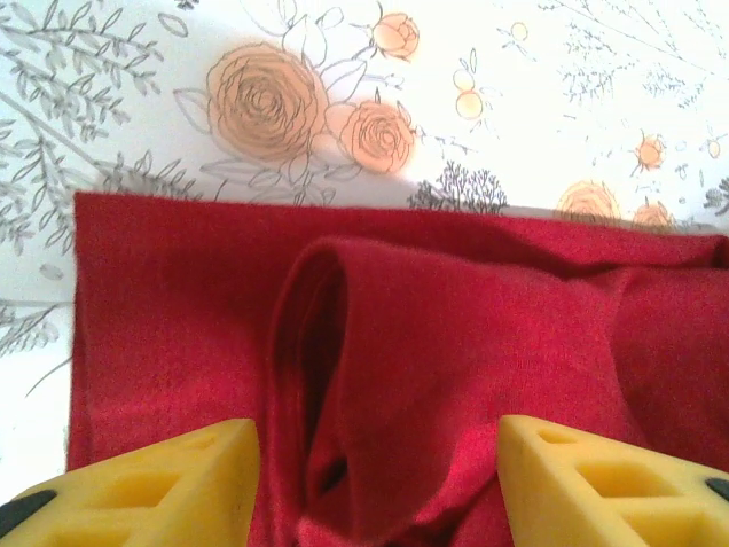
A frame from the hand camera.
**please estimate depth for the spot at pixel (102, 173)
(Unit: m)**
0.133 m

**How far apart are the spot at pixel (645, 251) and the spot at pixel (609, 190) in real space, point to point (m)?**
0.032 m

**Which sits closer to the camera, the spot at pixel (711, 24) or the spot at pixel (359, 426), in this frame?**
the spot at pixel (359, 426)

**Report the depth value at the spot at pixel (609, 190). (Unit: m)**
0.205 m

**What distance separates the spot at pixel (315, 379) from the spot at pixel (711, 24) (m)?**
0.267 m

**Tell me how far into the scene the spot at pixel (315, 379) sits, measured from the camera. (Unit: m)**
0.147 m

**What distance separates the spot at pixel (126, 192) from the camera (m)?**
0.136 m

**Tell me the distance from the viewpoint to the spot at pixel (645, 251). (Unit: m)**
0.200 m

